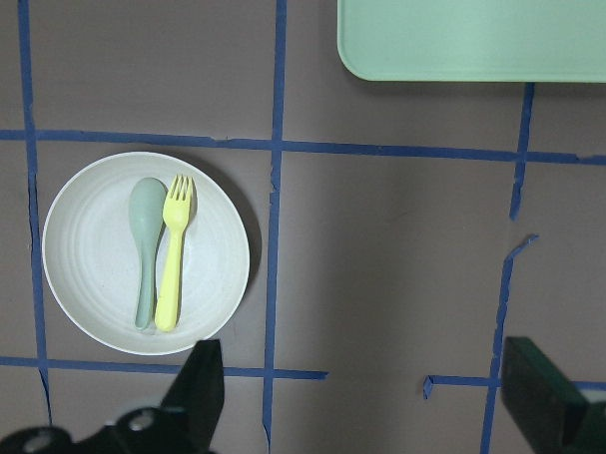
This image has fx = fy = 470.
Ignoring sideways offset, the plate at (90, 259) is ahead of the fingertips along the gripper's axis by 0.300 m.
Taken left-right from the claw, the plate at (90, 259) is located 0.257 m left.
